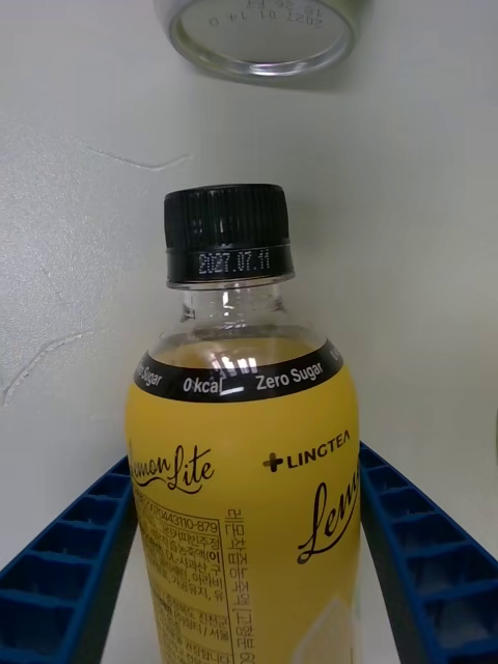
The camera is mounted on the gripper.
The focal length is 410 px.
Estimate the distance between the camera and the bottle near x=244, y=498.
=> 3.3 inches.
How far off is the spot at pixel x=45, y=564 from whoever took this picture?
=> It's 3.5 inches away.
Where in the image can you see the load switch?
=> I can't find the load switch in this picture.
